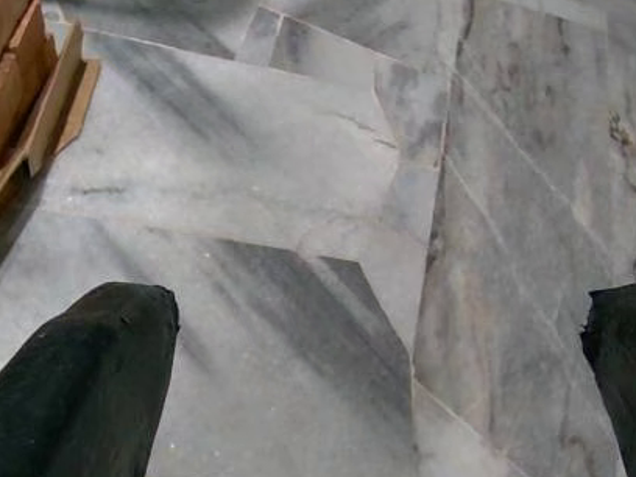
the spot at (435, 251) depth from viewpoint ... 90 centimeters
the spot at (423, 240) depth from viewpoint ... 91 centimeters
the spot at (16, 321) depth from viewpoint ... 72 centimeters
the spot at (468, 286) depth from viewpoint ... 89 centimeters
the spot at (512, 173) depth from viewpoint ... 100 centimeters
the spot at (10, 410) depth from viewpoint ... 6 centimeters
